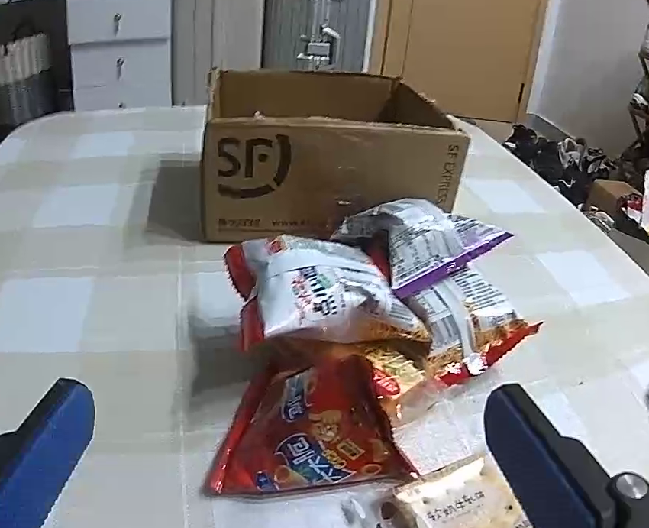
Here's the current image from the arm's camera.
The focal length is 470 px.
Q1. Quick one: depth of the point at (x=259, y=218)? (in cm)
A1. Approximately 40.4cm.

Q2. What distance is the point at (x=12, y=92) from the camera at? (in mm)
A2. Maybe 1469mm.

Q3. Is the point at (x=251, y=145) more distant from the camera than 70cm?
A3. no

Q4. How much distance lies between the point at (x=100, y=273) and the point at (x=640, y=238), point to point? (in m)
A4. roughly 1.237m

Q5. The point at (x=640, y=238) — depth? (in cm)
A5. I'd estimate 103.9cm.

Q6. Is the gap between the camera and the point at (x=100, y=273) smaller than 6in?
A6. no

